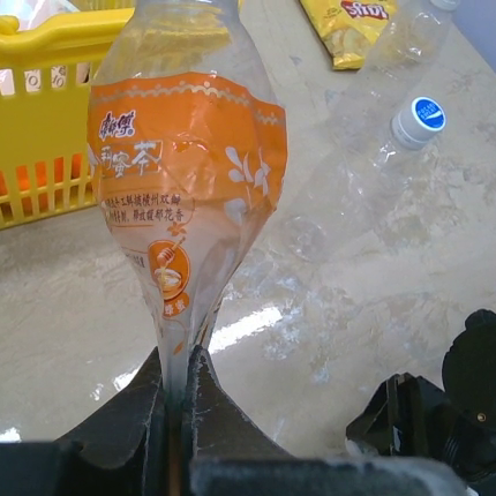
[request] Now determine: the yellow snack packet or the cap at pixel <420, 121>, which is farther from the camera?
[reply] The yellow snack packet is the more distant one.
[request] How about the cap at pixel <420, 121>, does it exceed 1 centimetre across?
[reply] Yes
